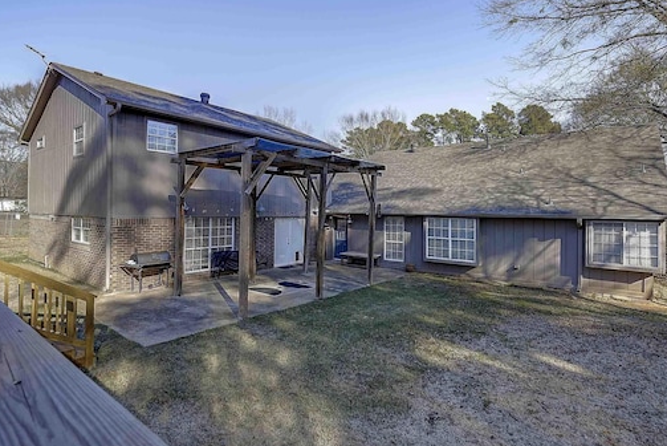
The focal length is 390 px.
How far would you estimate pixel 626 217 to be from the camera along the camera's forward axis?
9788mm

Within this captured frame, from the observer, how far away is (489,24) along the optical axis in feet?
46.1

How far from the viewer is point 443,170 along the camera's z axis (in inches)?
616

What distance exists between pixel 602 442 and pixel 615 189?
940 cm

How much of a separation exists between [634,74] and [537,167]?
4.52 m

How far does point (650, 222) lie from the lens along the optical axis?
9768 mm

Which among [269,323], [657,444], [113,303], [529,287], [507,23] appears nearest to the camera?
[657,444]

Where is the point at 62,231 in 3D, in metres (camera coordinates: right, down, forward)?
(-8.49, 0.25, 12.65)

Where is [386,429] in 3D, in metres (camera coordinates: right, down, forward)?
(0.57, 2.18, 4.21)

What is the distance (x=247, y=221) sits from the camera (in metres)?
7.97

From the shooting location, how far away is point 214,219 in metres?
12.4

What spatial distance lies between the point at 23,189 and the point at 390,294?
39430 mm

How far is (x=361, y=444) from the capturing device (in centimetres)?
397

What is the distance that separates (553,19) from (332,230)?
11.5 m

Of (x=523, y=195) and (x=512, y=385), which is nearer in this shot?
(x=512, y=385)

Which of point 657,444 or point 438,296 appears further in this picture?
point 438,296

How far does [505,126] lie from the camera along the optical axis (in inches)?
1326

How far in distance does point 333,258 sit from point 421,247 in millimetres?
4144

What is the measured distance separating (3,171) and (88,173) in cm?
3193

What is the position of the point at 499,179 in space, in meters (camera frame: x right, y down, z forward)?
(5.90, -1.54, 13.56)

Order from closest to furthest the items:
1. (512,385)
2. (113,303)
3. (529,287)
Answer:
(512,385) < (113,303) < (529,287)

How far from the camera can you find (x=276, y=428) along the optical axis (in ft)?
13.9

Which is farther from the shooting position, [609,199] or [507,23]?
[507,23]
